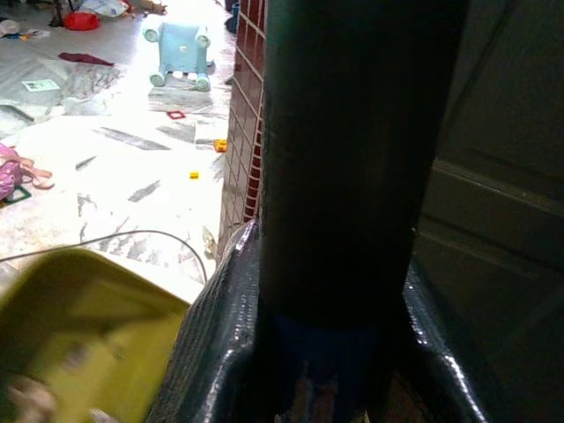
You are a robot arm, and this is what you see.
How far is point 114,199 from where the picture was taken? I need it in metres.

1.224

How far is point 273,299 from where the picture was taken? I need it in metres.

0.060

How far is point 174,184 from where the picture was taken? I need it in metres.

1.342

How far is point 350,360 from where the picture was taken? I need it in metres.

0.061

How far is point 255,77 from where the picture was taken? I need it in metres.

0.470

